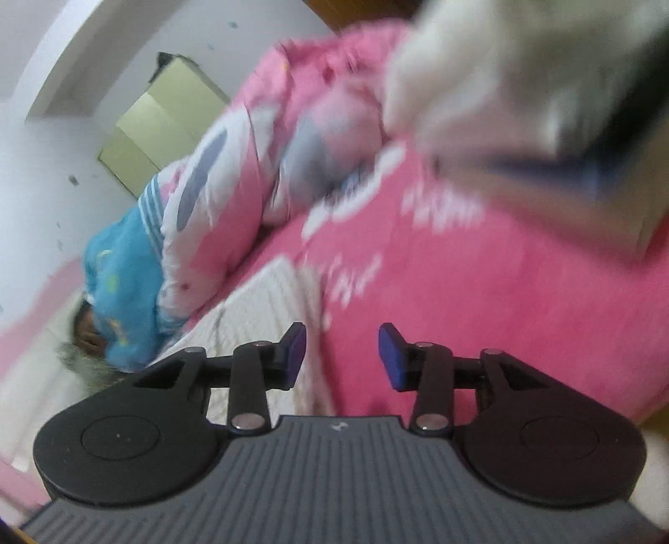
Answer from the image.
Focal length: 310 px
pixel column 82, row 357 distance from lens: 81.9 cm
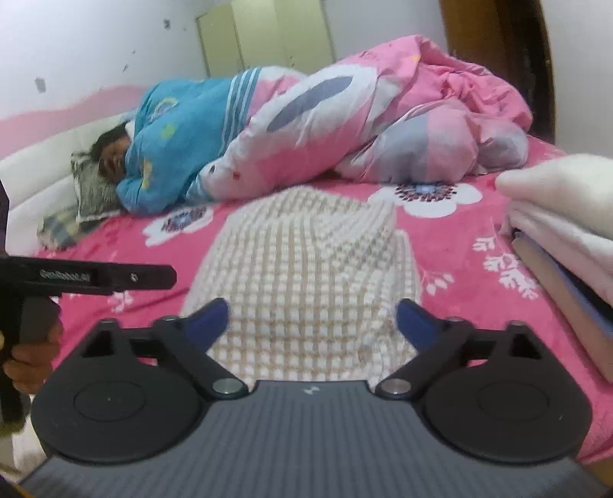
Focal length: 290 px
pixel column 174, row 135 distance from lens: 66.1 cm
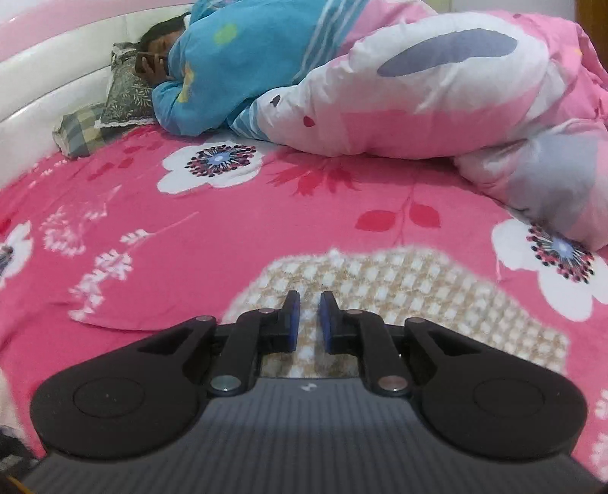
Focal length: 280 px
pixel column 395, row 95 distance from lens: 29.9 cm
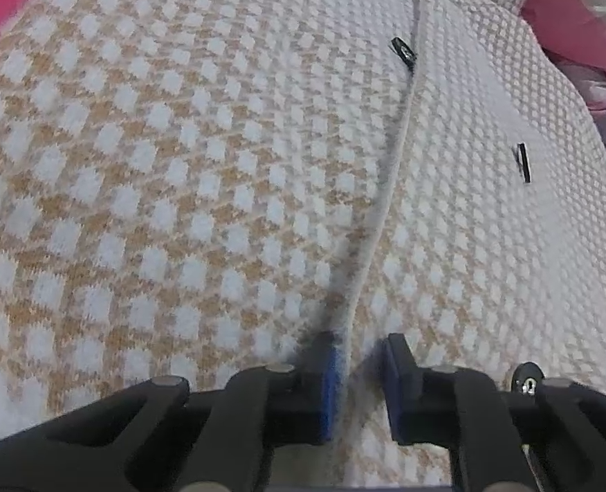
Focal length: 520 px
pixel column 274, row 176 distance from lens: 16.8 cm
